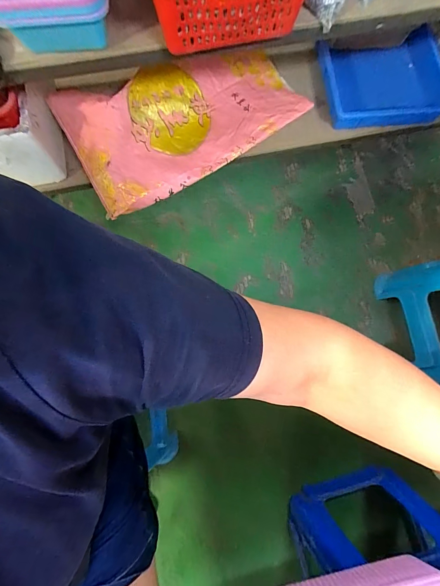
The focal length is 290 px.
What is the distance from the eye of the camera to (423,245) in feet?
3.702

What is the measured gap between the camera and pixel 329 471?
3.065 ft

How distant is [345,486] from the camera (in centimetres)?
87.7

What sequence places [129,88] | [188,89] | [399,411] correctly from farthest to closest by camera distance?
[188,89] > [129,88] > [399,411]

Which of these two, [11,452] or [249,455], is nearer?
[11,452]

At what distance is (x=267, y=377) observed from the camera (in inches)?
8.09

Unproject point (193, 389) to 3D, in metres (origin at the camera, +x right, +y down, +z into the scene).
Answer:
(-0.016, 0.059, 0.177)

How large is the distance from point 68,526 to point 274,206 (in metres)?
1.124

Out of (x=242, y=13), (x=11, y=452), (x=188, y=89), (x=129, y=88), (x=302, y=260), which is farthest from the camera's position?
(x=302, y=260)

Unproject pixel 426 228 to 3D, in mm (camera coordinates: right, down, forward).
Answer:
(787, -247, 1115)

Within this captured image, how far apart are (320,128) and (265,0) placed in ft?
1.745

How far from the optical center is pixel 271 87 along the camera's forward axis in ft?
3.191

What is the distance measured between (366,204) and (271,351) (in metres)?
1.164

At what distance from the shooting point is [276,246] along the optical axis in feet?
3.711

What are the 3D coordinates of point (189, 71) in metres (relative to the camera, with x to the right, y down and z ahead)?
(-0.091, -0.654, 0.860)

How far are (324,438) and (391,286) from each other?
55.8 centimetres

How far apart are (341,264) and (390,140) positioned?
553 mm

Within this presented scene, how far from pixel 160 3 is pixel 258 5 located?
0.170 meters

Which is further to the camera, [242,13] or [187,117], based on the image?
[187,117]

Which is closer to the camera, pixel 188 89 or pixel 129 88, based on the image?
pixel 129 88

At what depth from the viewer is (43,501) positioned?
167 millimetres

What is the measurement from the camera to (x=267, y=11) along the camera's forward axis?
0.517 m

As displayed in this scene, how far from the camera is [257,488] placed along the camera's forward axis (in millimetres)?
903
